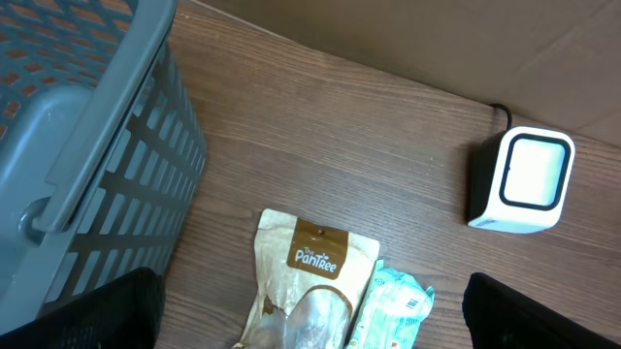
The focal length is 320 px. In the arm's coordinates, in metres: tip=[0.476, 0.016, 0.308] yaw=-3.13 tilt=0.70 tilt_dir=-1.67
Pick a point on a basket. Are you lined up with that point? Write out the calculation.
Basket: at (104, 145)
Going straight down, the gripper lands at: (289, 262)
Error right in the picture: about -0.085 m
Error up in the picture: about 0.055 m
Picture right, in the arm's axes = (cos(yaw), sin(yaw)) = (cos(-3.13), sin(-3.13)) = (-1.000, -0.012)
Picture up, in the arm's axes = (-sin(yaw), cos(yaw)) = (0.012, -1.000)
Move = error right * picture right + error up * picture up = -0.085 * (-1.000, -0.012) + 0.055 * (0.012, -1.000) = (0.086, -0.054) m
Goal = tip + move = (0.476, 0.016) + (0.086, -0.054) = (0.562, -0.038) m
Length of the move = sqrt(0.086^2 + (-0.054)^2) = 0.102 m
Lined up (within 0.02 m)? 0.102 >= 0.02, so no
